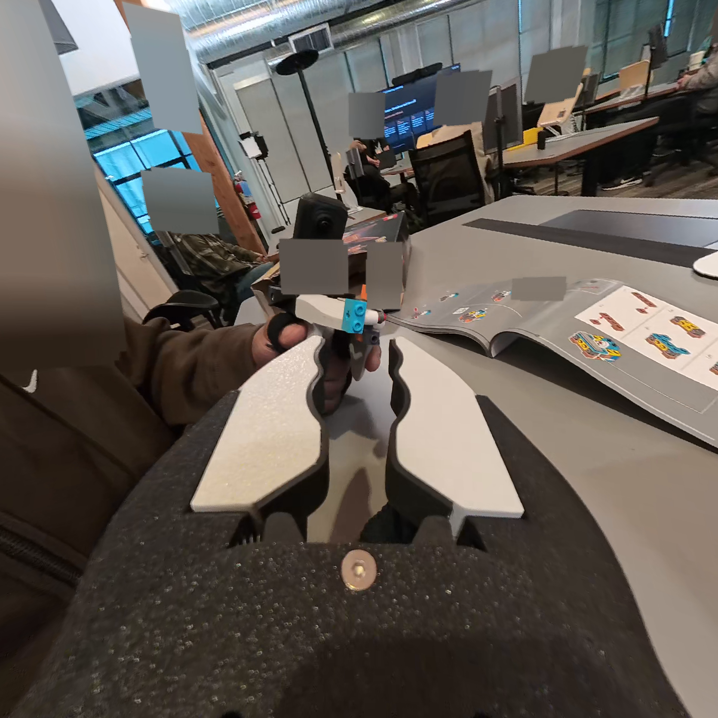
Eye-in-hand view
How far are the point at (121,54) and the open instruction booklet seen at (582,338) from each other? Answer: 477.6 centimetres.
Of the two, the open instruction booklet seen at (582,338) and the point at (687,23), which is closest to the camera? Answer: The open instruction booklet seen at (582,338).
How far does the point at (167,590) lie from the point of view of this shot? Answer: 4.7 centimetres.
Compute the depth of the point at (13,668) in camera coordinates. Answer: 14.1 centimetres.
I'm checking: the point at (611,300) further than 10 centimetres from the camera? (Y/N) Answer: Y.
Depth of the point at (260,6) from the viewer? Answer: 368.4 centimetres.
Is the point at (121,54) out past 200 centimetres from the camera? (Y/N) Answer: Y.
